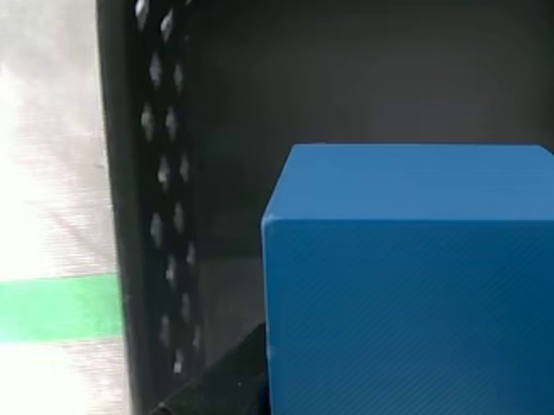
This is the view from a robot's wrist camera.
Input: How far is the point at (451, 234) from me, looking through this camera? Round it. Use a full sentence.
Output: The point at (451, 234) lies at roughly 7 cm from the camera.
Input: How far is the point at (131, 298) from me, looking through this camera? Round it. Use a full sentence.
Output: The point at (131, 298) lies at roughly 14 cm from the camera.
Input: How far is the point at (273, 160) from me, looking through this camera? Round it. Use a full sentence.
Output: The point at (273, 160) lies at roughly 19 cm from the camera.
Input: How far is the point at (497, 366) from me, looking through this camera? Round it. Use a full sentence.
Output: The point at (497, 366) lies at roughly 7 cm from the camera.
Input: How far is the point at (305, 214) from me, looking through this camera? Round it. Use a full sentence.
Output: The point at (305, 214) lies at roughly 7 cm from the camera.
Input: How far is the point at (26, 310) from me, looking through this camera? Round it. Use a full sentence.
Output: The point at (26, 310) lies at roughly 20 cm from the camera.
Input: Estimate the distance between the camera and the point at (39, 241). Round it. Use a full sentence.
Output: Relative to the camera, the point at (39, 241) sits at a depth of 20 cm.
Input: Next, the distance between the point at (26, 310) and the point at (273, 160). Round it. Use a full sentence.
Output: The point at (26, 310) and the point at (273, 160) are 9 cm apart.
